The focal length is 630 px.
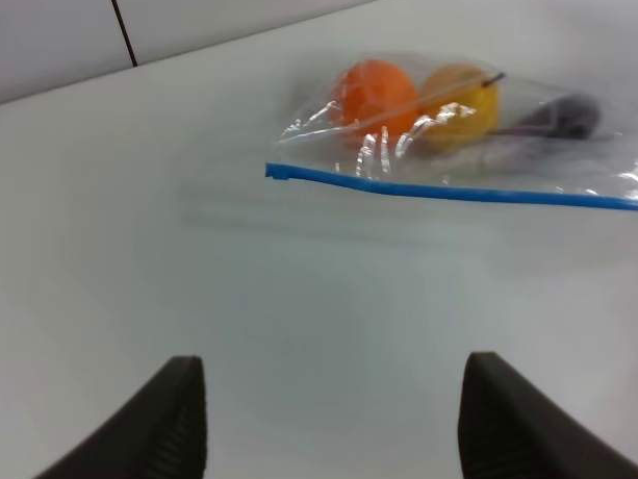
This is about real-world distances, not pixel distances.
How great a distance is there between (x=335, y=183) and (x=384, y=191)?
3.7cm

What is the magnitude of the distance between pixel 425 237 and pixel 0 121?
385 mm

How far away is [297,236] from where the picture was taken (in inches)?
20.79

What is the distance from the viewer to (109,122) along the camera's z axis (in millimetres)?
568

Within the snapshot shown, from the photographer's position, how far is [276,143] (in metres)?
0.57

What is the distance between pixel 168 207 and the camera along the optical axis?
1.754 feet

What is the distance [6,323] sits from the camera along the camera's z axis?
48.6 centimetres

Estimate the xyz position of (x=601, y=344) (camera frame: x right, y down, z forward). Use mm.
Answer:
(222, 82, 499)

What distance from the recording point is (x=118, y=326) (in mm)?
489

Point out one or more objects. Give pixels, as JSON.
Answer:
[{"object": "bag", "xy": [450, 128]}]

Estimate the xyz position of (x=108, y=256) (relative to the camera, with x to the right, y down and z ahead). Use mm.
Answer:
(-170, 14, 513)

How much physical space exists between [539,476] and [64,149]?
54.3cm

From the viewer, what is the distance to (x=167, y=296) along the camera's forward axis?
501 mm

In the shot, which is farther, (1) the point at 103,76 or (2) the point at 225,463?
(1) the point at 103,76

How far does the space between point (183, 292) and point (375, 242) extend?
162 mm

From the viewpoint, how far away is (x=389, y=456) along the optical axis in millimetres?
456

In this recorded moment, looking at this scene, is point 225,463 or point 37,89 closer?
point 225,463
